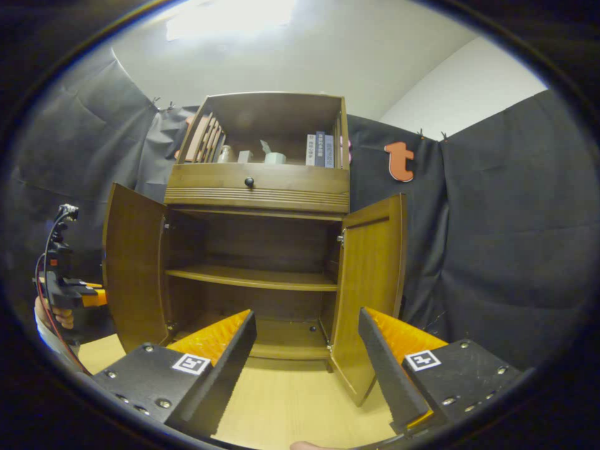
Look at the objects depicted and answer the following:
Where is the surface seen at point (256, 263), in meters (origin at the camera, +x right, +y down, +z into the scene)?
(-0.201, 0.200, 0.893)

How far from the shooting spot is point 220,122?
87.0cm

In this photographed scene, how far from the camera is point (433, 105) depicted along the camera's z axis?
1249mm

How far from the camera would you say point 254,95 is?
0.705m

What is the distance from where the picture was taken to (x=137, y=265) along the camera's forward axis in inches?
15.74

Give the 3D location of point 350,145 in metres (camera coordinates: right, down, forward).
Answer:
(0.297, -0.535, 1.072)

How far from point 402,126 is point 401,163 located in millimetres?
1206

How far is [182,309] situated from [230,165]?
62.8 cm

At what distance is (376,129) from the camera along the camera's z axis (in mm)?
1084

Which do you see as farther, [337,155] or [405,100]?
[405,100]

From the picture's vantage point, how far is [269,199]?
0.556 metres

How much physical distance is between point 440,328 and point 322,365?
811 millimetres

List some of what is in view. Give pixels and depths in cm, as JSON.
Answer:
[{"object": "shoe cabinet", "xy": [260, 187], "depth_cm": 56.0}]

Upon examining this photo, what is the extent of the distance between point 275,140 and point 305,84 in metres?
1.819

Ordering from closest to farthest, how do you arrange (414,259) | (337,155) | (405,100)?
(337,155) < (414,259) < (405,100)

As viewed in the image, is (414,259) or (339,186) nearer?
(339,186)

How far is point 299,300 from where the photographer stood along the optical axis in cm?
88.7

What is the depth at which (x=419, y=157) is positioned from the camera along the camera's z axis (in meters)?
1.075
